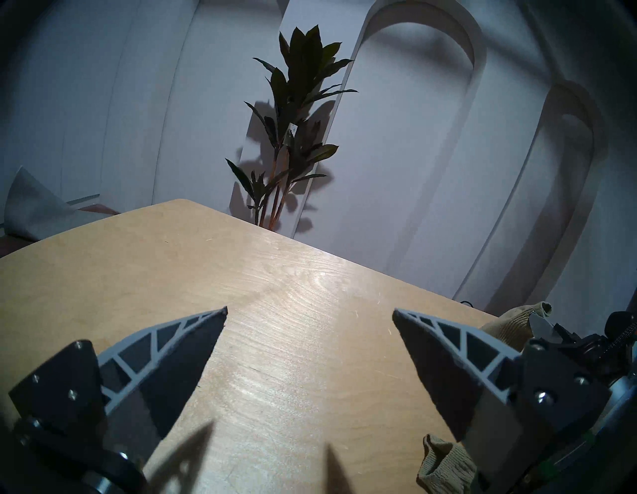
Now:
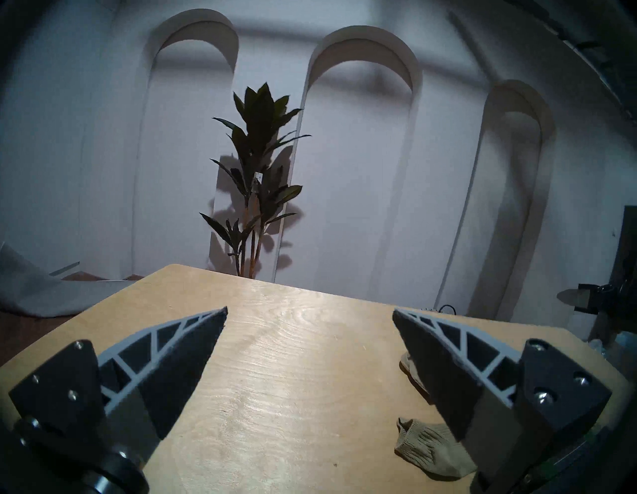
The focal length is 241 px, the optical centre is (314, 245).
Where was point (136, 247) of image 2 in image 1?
[158, 186]
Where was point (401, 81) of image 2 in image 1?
[463, 54]
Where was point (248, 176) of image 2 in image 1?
[282, 127]
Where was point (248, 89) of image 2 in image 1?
[296, 30]
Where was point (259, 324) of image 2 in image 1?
[266, 280]
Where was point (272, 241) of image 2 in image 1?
[296, 201]
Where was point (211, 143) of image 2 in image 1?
[248, 86]
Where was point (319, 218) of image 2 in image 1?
[349, 186]
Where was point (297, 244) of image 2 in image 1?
[322, 210]
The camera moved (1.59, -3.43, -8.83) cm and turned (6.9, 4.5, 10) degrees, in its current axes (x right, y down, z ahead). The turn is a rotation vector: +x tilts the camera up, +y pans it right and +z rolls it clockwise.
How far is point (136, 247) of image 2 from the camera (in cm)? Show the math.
Same point in image 1: (158, 186)
Lens distortion: too large to triangulate
Depth ~ 193.5 cm
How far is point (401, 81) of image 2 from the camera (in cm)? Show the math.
Same point in image 1: (463, 54)
Lens distortion: too large to triangulate
Depth ~ 168.5 cm
